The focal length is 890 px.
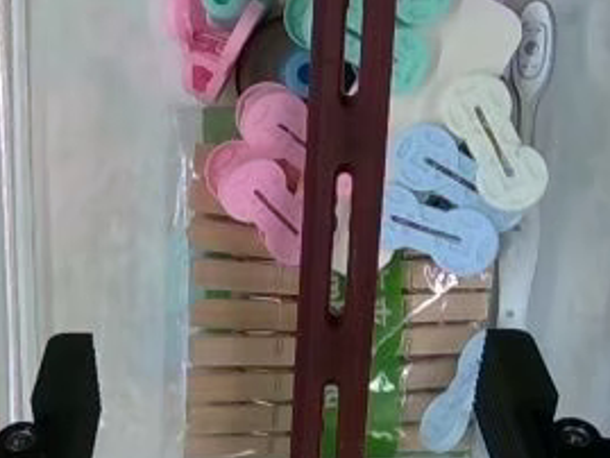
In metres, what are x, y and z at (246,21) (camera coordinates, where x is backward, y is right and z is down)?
(-0.328, -0.022, -0.075)

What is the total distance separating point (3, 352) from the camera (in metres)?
0.237

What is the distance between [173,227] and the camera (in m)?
0.361

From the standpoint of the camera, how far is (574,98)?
352 mm

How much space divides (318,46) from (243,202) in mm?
132

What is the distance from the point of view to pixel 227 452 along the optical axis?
35.5 centimetres

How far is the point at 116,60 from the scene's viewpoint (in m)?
0.349

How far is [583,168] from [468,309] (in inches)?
2.78

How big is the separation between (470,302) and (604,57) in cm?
10.6

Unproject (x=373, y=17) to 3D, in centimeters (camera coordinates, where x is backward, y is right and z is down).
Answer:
(-19.2, 1.4, -4.5)

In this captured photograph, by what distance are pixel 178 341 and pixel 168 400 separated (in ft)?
0.090

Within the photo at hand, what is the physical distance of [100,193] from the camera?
35.6cm

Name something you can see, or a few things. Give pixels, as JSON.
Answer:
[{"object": "slotted bar handle", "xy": [350, 62]}]

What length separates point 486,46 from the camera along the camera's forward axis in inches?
13.07

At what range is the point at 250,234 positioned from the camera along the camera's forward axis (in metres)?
0.348
